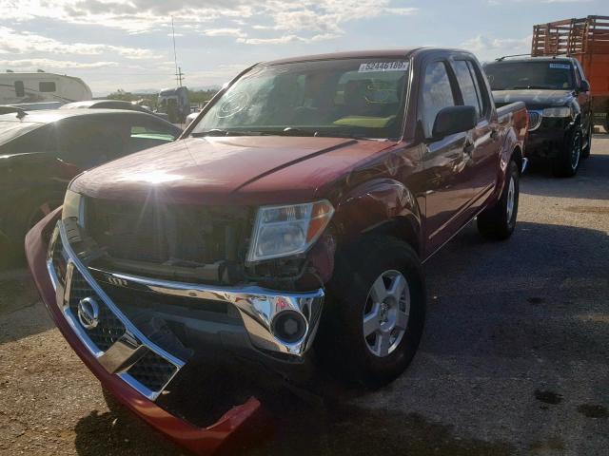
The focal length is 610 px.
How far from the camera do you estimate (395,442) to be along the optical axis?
2.73 m

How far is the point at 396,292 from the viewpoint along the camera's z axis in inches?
124

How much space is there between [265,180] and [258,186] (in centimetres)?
7

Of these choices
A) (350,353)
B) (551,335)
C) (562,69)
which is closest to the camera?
(350,353)

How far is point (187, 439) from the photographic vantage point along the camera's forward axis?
2.22 m

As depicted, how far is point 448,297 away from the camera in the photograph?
180 inches

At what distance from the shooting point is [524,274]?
5.07 m

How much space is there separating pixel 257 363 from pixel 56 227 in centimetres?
133

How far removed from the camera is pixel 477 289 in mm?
4738

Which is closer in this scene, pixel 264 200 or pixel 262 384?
pixel 264 200

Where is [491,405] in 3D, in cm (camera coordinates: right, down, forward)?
(93, 88, 303)

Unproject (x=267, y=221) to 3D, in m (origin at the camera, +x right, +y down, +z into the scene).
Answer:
(-0.15, -0.03, 2.51)

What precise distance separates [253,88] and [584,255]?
11.2 feet

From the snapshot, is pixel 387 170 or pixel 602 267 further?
pixel 602 267

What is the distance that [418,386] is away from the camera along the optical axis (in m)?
3.23

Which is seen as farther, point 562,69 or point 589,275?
point 562,69

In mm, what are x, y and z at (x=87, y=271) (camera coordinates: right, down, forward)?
(-976, 194, 2723)

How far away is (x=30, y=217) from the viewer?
5270mm

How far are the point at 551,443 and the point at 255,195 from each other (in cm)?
171

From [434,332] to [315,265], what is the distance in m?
1.73

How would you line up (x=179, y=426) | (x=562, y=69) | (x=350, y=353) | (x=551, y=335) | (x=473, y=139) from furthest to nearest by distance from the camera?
1. (x=562, y=69)
2. (x=473, y=139)
3. (x=551, y=335)
4. (x=350, y=353)
5. (x=179, y=426)

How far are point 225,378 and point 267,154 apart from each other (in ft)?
4.03

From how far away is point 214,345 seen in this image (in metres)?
2.51
